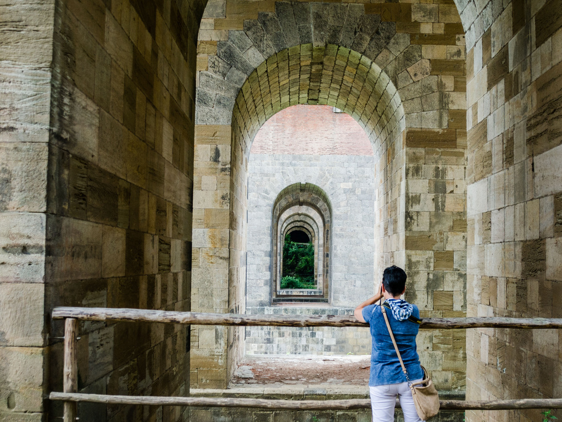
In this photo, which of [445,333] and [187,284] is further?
[445,333]

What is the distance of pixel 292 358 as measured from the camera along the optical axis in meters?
12.5

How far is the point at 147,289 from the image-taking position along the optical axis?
167 inches

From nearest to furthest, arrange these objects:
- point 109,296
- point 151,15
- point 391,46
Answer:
point 109,296
point 151,15
point 391,46

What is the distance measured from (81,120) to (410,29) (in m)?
6.74

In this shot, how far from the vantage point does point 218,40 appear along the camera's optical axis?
8.49 meters

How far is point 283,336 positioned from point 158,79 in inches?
448

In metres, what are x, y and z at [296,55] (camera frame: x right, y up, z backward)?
(0.27, 2.61, -8.90)

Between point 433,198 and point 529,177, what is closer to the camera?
point 529,177

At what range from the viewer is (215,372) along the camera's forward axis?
8.45 m

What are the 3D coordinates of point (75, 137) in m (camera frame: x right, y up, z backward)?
(-1.13, 0.40, -2.98)

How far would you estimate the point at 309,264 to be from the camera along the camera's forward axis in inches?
1205

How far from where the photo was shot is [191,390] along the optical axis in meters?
8.40

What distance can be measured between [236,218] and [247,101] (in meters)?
2.09

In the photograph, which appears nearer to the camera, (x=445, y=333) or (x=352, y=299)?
(x=445, y=333)

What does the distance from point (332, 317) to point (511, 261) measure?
2732 mm

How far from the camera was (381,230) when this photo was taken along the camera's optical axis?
11862 millimetres

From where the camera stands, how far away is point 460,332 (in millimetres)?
8632

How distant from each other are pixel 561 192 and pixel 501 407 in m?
1.91

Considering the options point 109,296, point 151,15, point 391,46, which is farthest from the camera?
point 391,46

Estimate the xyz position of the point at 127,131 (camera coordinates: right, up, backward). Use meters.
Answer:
(-1.09, 0.56, -3.83)

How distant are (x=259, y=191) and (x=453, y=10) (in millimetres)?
9553

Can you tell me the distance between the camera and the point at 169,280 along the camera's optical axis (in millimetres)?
4907
